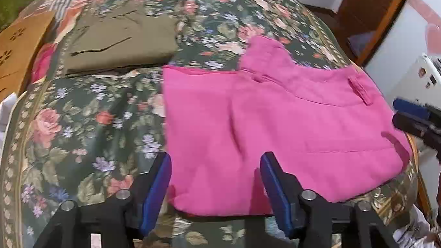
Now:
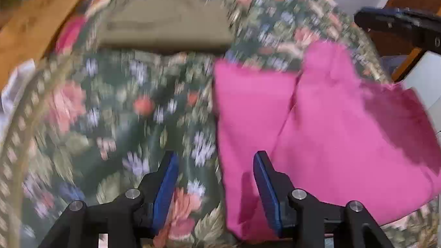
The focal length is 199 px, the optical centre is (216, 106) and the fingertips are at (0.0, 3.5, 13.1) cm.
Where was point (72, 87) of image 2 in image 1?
[49, 110]
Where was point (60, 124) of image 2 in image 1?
[43, 142]
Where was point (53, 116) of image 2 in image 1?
[37, 136]
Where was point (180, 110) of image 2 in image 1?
[134, 116]
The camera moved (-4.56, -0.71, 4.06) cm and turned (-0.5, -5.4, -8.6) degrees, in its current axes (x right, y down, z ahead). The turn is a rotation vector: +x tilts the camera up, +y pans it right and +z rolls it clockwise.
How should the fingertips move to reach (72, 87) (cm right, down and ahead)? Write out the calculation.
Same point in image 1: (49, 110)
Lens distortion: too large to triangulate
Depth ~ 18.0 cm
Right of the camera ~ -16.1 cm
Down from the camera ~ -2.1 cm
Offset = (right, down, depth) - fingertips = (-16.1, -2.1, 18.0) - (0.0, 3.5, 13.1) = (-16.1, -5.6, 4.9) cm
Between the fingers? no
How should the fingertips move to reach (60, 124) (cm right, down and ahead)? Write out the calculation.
Same point in image 1: (43, 142)
Lens distortion: too large to triangulate
Depth ~ 15.4 cm
Right of the camera ~ -15.7 cm
Down from the camera ~ 1.9 cm
Offset = (right, down, depth) - fingertips = (-15.7, 1.9, 15.4) - (0.0, 3.5, 13.1) = (-15.7, -1.6, 2.3) cm
Between the fingers? no
